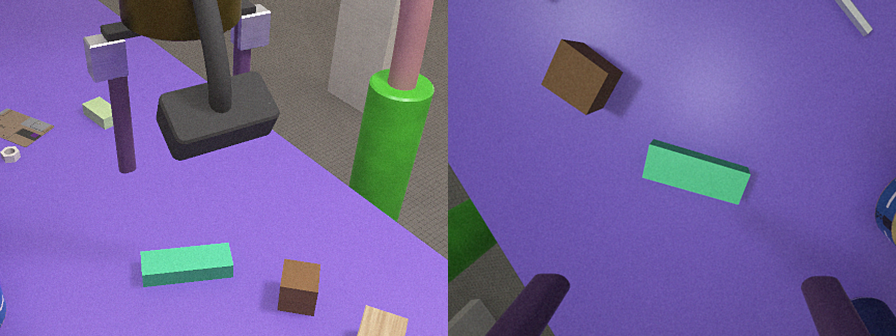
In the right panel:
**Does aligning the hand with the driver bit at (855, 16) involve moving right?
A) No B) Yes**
B

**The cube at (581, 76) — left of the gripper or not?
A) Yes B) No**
A

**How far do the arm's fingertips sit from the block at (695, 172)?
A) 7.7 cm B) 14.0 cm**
B

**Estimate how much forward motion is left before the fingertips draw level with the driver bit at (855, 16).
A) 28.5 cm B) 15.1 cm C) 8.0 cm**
B

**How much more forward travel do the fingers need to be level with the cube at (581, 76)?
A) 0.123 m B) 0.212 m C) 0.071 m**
A

